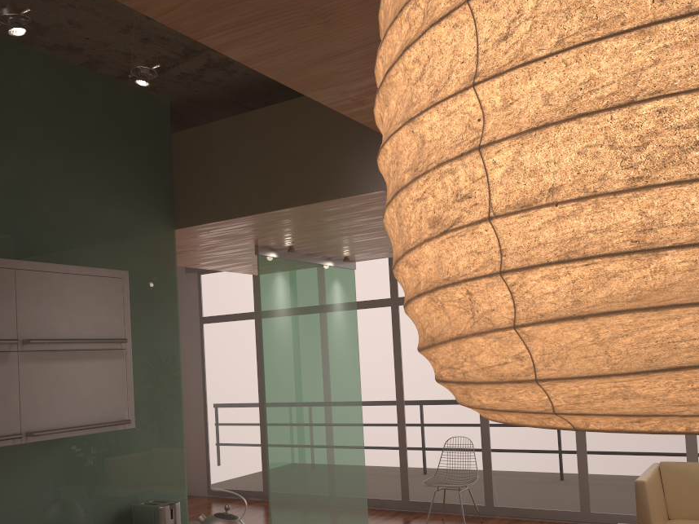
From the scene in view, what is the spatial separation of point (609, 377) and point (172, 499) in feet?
13.3

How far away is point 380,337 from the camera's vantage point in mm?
8507

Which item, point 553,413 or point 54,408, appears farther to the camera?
point 54,408

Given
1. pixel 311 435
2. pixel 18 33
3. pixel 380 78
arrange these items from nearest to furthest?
1. pixel 380 78
2. pixel 18 33
3. pixel 311 435

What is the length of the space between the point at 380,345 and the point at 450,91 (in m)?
8.22

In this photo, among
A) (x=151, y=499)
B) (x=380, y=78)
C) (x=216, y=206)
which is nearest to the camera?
(x=380, y=78)

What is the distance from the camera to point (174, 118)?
4714mm

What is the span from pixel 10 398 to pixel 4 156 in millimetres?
1204

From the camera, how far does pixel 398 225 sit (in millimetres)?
424

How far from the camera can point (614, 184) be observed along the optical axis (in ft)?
0.96

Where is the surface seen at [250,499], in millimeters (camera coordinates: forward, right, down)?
(9300, -1319, 3146)

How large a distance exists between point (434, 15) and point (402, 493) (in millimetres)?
8295

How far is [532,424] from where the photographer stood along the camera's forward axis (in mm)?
375

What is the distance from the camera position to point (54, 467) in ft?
11.0

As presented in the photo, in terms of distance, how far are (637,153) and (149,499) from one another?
397 cm

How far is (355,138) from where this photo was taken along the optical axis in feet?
12.1

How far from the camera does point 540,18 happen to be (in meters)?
0.32

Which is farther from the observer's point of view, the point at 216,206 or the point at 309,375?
the point at 309,375

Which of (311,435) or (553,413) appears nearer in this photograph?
(553,413)

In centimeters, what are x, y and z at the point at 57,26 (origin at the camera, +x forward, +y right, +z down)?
(342, -134, -108)

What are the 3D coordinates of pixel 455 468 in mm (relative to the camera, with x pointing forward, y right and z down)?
(7866, 1189, 2300)

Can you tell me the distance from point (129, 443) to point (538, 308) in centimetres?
379

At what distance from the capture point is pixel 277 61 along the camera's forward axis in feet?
8.02
